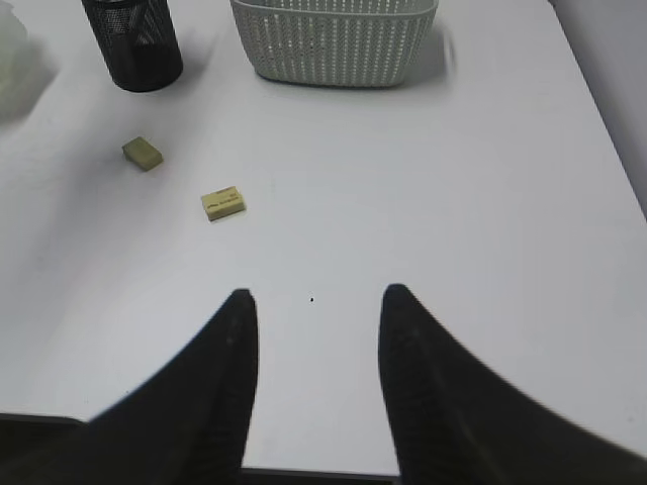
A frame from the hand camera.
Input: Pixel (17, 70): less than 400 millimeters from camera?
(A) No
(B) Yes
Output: A
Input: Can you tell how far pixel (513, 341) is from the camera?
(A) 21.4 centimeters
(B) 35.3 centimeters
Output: B
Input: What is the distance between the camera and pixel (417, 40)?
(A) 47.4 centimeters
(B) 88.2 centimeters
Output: A
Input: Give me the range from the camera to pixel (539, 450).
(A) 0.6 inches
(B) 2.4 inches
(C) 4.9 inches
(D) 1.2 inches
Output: B
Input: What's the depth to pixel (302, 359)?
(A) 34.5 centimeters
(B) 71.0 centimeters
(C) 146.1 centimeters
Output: A
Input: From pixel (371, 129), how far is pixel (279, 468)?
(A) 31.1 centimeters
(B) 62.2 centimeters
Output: A
